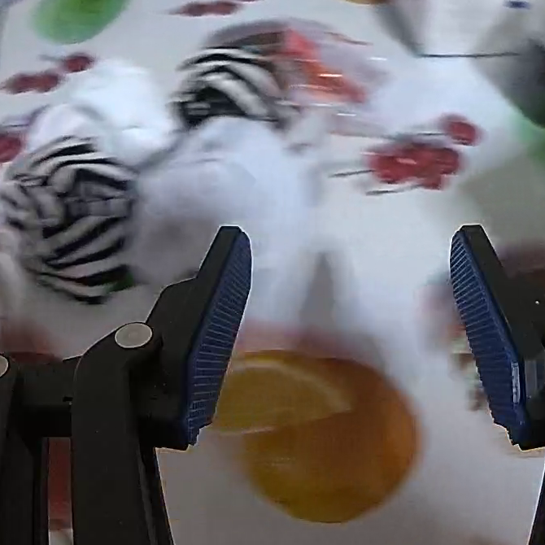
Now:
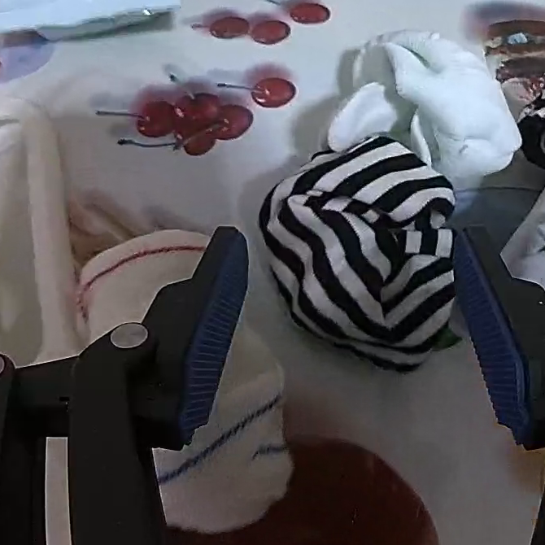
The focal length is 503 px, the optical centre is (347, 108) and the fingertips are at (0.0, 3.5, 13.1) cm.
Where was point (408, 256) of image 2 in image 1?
[81, 216]
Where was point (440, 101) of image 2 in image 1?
[100, 105]
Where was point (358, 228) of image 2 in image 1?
[40, 198]
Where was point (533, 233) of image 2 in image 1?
[146, 186]
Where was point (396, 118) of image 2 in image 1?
[79, 123]
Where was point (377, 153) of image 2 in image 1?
[57, 146]
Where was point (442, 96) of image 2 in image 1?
[101, 102]
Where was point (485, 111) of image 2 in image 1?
[138, 108]
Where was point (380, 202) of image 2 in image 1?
[50, 177]
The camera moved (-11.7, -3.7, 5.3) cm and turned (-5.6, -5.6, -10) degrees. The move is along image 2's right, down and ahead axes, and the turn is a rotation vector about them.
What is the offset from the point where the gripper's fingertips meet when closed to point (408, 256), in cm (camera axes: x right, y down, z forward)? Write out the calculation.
In image 1: (81, 216)
Lens distortion: too large to triangulate
Depth by eye ≈ 13.8 cm
Right of the camera = (x − centre x) × depth / focal length = (408 − 347) × 13.8 / 503 = 1.7 cm
Down from the camera = (y − centre y) × depth / focal length = (256 − 108) × 13.8 / 503 = 4.1 cm
Offset = (right, down, depth) − fingertips = (1.7, 4.1, 13.8) − (0.0, 3.5, 13.1) = (1.7, 0.6, 0.7) cm
Would closing now pinch that exact spot? maybe
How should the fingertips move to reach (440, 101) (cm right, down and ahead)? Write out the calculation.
In image 1: (100, 105)
Lens distortion: too large to triangulate
Depth by eye ≈ 16.3 cm
Right of the camera = (x − centre x) × depth / focal length = (440 − 347) × 16.3 / 503 = 3.0 cm
Down from the camera = (y − centre y) × depth / focal length = (101 − 108) × 16.3 / 503 = -0.2 cm
Offset = (right, down, depth) − fingertips = (3.0, -0.2, 16.3) − (0.0, 3.5, 13.1) = (3.0, -3.7, 3.2) cm
Would closing now pinch that exact spot? no
